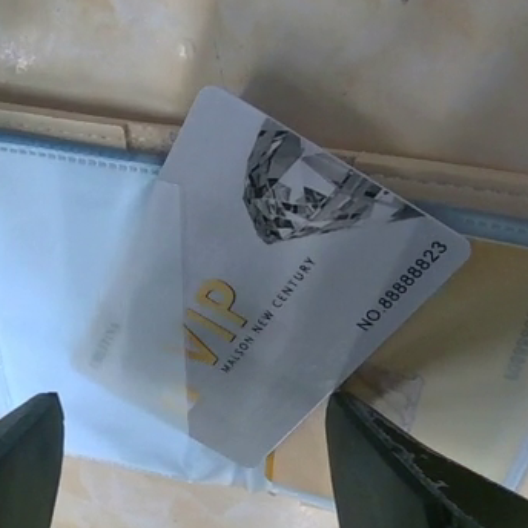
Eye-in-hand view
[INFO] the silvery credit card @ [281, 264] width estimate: 56 mm
